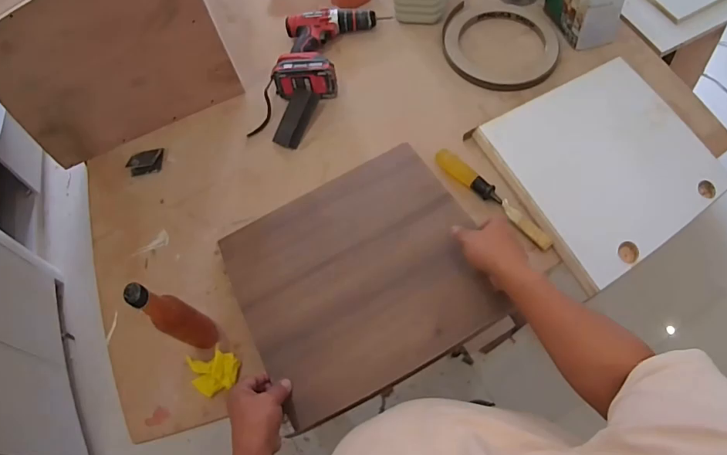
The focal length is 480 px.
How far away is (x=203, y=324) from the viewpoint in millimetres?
661

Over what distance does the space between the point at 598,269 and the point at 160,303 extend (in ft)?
2.054

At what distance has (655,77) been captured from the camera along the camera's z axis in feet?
2.555

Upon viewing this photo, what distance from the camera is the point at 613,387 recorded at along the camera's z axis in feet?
1.376

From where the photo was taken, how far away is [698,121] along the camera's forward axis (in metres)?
0.716

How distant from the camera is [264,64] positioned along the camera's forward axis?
3.108 ft

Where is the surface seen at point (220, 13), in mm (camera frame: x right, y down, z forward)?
(-359, -501, 1033)

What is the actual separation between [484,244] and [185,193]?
0.554 metres

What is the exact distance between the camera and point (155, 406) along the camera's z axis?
2.257 ft

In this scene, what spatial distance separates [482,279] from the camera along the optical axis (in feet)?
2.049

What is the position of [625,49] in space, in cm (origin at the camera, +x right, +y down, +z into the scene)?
(53.8, -35.2, 81.9)

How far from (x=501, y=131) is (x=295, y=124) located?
363mm

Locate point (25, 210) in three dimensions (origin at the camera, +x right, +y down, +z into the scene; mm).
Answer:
(-1501, 6, 1717)

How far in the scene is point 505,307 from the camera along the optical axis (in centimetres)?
62.3

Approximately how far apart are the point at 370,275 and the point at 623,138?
480 millimetres

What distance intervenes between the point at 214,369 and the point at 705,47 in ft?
5.065

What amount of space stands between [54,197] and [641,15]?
236.6 cm

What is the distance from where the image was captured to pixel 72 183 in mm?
1890
